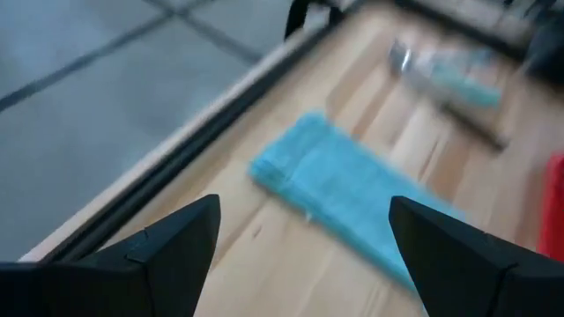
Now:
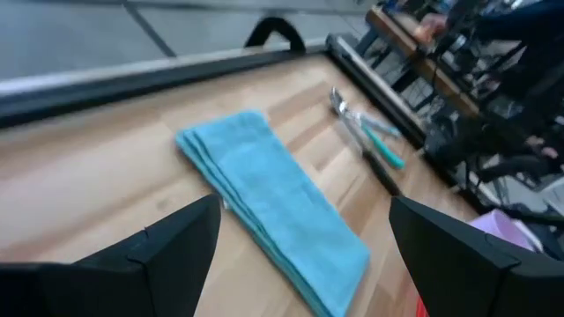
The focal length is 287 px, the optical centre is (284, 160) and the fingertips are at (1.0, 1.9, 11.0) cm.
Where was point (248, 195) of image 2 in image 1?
[326, 201]
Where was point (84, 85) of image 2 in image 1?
[174, 152]
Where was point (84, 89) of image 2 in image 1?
[174, 156]
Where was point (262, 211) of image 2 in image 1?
[343, 213]
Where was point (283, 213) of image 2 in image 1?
[363, 208]
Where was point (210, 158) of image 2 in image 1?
[283, 178]
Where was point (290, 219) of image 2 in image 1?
[371, 211]
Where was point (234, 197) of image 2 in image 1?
[314, 208]
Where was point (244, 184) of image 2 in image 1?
[320, 192]
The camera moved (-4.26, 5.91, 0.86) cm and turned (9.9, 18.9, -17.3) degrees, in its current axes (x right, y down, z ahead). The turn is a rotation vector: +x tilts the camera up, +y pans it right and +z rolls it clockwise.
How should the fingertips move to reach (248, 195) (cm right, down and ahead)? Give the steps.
Same point in image 1: (326, 201)
Lens distortion: small
Corrected for the turn = (326, 201) rotated by (-9.9, -18.9, 17.3) degrees = (208, 251)
Parallax in y = 251 - 195 = 56 px
Pixels from centre = 251 - 160 = 91 px
Depth = (focal length × move down - pixels from centre × move ahead) / parallax = (287 × 5.91 - 91 × 0.86) / 56 = (1696.17 - 78.26) / 56 = 1617.91 / 56 = 28.9 cm
Right of the camera ≈ -3.5 cm
Down from the camera ≈ 3.4 cm
Offset = (right, down, depth) - fingertips = (-3.5, 3.4, 28.9) - (1.0, 1.9, 11.0) = (-4.5, 1.5, 17.9) cm
Would the fingertips close on that exact spot? no
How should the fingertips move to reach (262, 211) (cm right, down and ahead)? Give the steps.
Same point in image 1: (343, 213)
Lens distortion: small
Corrected for the turn = (343, 213) rotated by (-9.9, -18.9, 17.3) degrees = (222, 267)
Parallax in y = 267 - 211 = 56 px
Pixels from centre = 267 - 160 = 107 px
Depth = (focal length × move down - pixels from centre × move ahead) / parallax = (287 × 5.91 - 107 × 0.86) / 56 = (1696.17 - 92.02) / 56 = 1604.15 / 56 = 28.6 cm
Right of the camera = (x - centre x) × depth / focal length = (262 - 284) × 28.6 / 287 = -2.2 cm
Down from the camera = (y - centre y) × depth / focal length = (211 - 160) × 28.6 / 287 = 5.1 cm
Offset = (right, down, depth) - fingertips = (-2.2, 5.1, 28.6) - (1.0, 1.9, 11.0) = (-3.2, 3.2, 17.6) cm
Would the fingertips close on that exact spot? no
